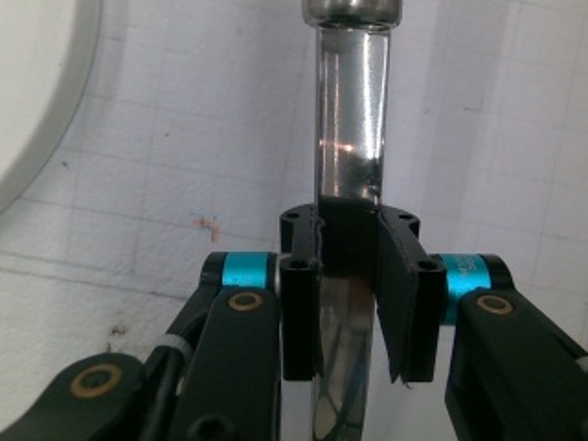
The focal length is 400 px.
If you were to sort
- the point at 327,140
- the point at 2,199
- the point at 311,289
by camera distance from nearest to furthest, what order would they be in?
1. the point at 311,289
2. the point at 327,140
3. the point at 2,199

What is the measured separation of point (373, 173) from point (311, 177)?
47 mm

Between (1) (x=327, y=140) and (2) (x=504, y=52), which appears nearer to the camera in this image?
(1) (x=327, y=140)

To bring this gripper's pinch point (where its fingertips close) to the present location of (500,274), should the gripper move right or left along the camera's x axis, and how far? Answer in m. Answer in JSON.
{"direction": "right", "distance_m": 0.024}

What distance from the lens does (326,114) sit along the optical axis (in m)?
0.091

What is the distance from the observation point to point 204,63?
0.449ft

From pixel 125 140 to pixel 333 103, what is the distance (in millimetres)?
82

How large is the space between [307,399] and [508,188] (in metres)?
0.103

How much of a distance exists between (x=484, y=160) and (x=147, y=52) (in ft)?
0.402

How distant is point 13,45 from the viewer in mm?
126

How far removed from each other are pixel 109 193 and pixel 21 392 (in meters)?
0.078

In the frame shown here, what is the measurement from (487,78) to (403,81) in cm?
3.0

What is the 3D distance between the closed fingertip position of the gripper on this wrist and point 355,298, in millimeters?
26

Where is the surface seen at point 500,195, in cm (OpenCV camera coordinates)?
(7.4, -0.9, 14.0)

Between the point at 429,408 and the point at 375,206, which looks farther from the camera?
the point at 429,408

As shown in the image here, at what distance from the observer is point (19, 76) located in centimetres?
12.6

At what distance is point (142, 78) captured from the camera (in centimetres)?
13.7

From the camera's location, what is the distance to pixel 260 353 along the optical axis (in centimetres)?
5.5

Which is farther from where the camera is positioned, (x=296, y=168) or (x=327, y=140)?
(x=296, y=168)

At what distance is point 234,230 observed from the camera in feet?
0.460

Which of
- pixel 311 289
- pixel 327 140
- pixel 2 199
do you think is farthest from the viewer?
pixel 2 199

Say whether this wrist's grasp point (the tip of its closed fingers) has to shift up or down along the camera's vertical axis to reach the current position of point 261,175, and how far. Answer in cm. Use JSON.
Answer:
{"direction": "up", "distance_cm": 2.3}

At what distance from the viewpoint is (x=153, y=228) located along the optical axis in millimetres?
140

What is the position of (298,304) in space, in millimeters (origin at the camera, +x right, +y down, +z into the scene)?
(1, 15, 70)

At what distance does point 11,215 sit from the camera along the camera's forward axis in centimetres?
14.0

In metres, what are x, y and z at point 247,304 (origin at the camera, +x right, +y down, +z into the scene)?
(-0.008, 0.014, 0.066)

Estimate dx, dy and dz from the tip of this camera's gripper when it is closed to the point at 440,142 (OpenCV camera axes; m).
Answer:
(0.038, -0.035, 0.026)
